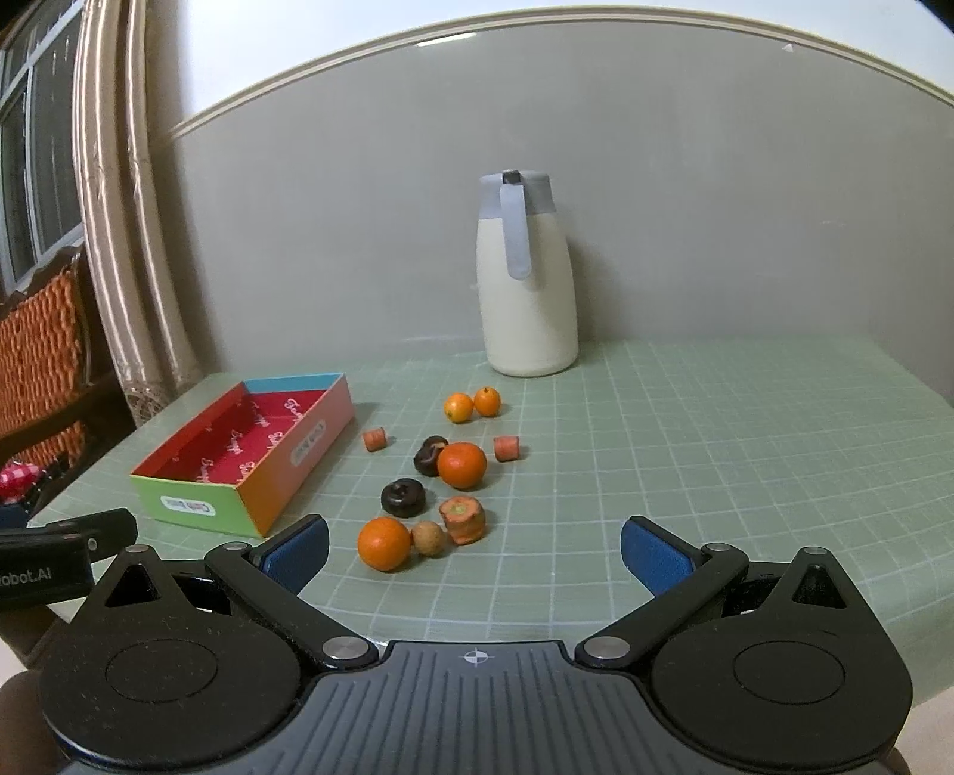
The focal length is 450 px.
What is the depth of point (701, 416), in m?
0.436
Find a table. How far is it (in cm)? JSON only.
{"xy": [716, 453], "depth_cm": 37.4}
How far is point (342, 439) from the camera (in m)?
0.497
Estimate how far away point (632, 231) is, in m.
0.606
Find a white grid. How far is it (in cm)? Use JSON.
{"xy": [686, 453], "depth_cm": 38.1}
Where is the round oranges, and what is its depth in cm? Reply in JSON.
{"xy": [461, 465], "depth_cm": 36.9}
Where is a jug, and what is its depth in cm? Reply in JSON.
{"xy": [528, 298], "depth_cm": 52.9}
